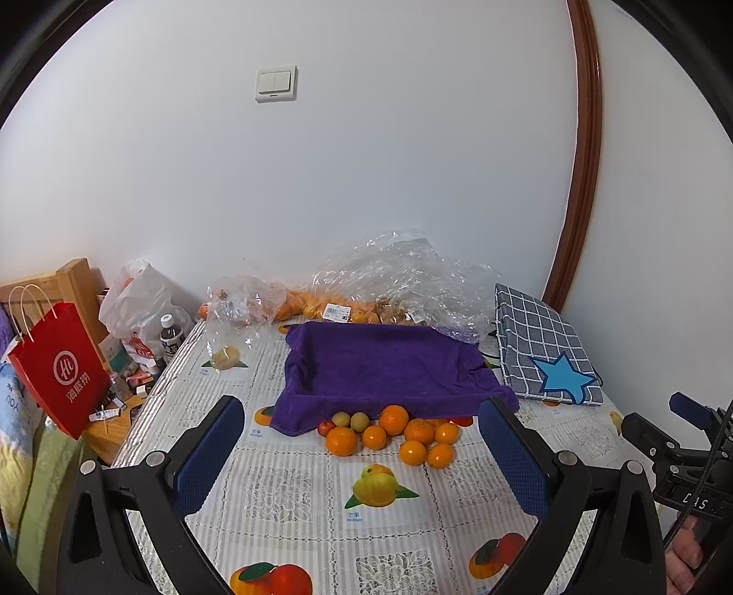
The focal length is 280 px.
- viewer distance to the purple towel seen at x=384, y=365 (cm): 50.0
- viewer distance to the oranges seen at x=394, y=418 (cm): 35.6
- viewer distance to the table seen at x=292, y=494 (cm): 27.1
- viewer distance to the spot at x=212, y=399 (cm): 38.7
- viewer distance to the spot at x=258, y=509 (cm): 24.8
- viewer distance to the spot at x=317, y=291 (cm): 64.1
